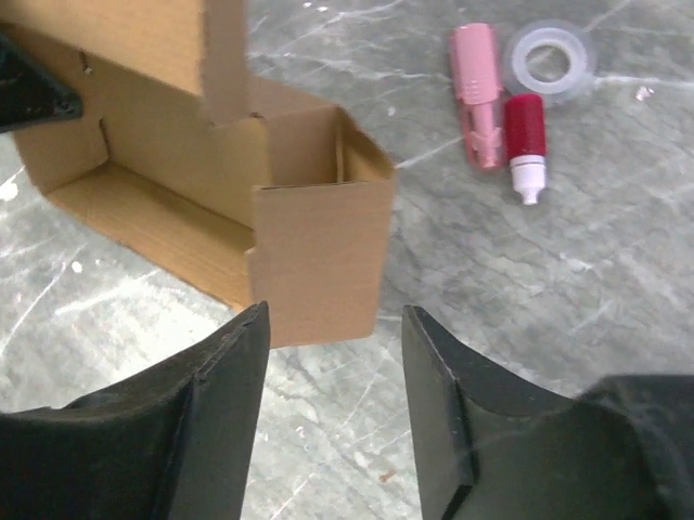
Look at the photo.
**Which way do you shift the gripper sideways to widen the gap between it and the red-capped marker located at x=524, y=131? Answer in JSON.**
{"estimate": "left"}

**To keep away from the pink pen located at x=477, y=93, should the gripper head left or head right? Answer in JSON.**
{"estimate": "left"}

